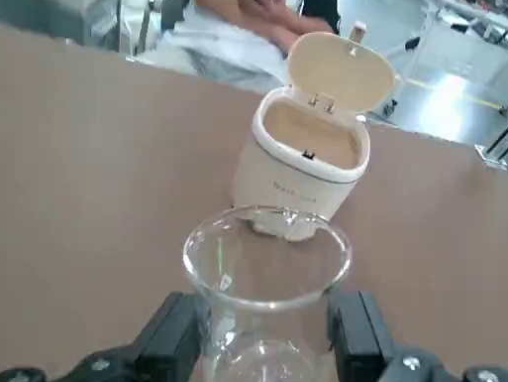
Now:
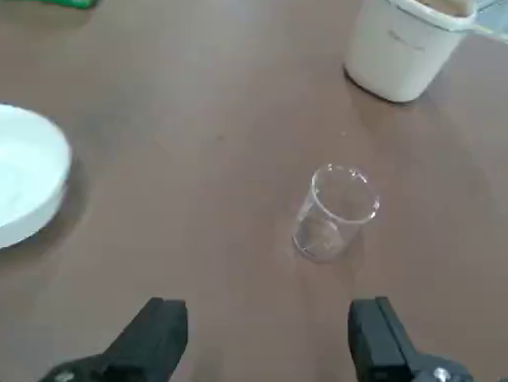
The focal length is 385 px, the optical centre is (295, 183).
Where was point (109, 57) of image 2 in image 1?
out of view
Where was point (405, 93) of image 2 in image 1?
[302, 235]
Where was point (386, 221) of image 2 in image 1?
out of view
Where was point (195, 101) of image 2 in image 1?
[21, 305]
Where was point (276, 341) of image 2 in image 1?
out of view
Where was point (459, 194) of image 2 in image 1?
hidden
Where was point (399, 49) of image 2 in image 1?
[288, 199]
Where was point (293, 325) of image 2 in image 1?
out of view
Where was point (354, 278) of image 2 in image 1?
out of view
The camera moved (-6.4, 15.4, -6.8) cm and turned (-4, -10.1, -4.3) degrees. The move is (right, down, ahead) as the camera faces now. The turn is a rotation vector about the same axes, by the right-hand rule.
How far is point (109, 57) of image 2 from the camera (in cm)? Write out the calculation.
In image 1: out of view, so can't triangulate
Estimated depth ≈ 43.3 cm
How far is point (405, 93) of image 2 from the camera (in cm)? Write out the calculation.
In image 1: (302, 235)
Lens distortion: small
Without the rotation = (302, 235) rotated by (4, 10.1, 4.3) degrees = (368, 211)
Parallax in y = 211 − 93 = 118 px
Pixels from centre = 211 − 183 = 28 px
Depth = (focal length × move down − pixels from centre × move ahead) ÷ parallax = (385 × 15.4 − 28 × (-6.8)) ÷ 118 = (5929 − (-190.4)) ÷ 118 = 6119.4 ÷ 118 = 51.9 cm
